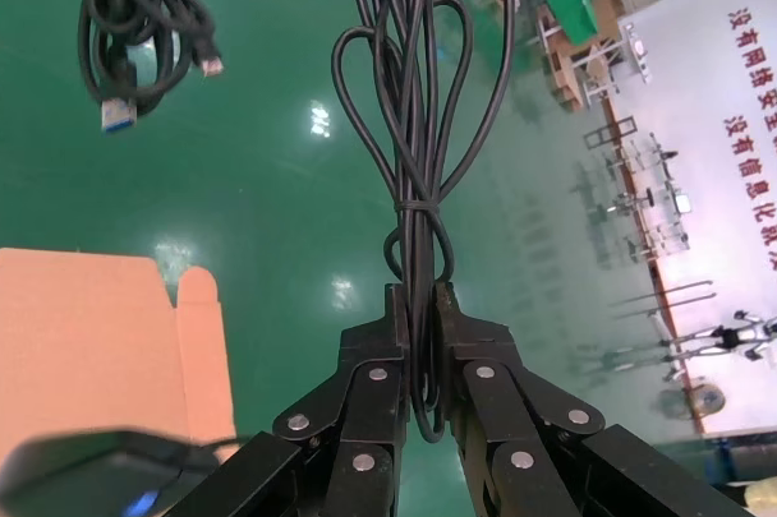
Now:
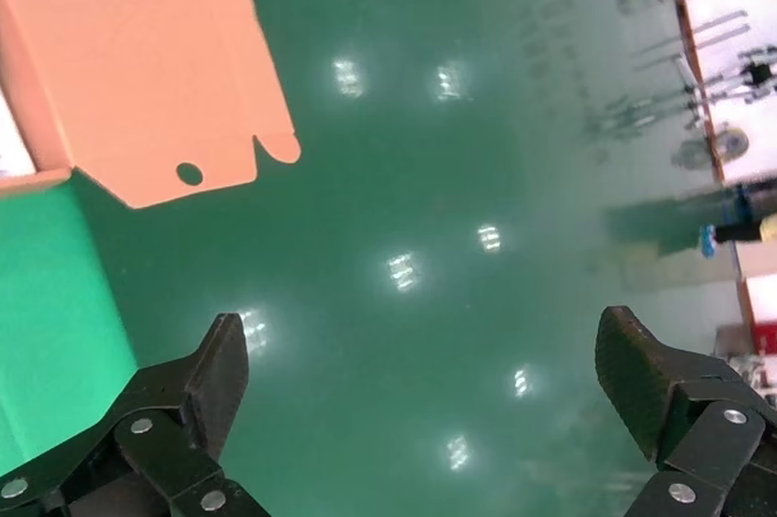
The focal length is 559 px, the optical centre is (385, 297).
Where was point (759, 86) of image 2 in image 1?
[730, 349]
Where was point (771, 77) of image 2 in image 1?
[740, 342]
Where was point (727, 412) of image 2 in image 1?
on the gripper
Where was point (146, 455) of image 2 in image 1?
on the gripper
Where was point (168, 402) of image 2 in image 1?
on the gripper
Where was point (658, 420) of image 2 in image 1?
on the gripper
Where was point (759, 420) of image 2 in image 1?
on the gripper
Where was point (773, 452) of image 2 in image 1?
on the gripper
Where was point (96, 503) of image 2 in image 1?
on the gripper
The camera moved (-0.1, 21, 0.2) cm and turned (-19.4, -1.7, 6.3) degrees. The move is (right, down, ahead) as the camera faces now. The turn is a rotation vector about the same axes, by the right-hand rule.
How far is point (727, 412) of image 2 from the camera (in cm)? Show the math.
In image 1: it moves with the camera, so can't triangulate
Depth ≈ 9.8 cm
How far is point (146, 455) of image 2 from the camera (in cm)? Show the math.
In image 1: it moves with the camera, so can't triangulate
Depth ≈ 9.2 cm
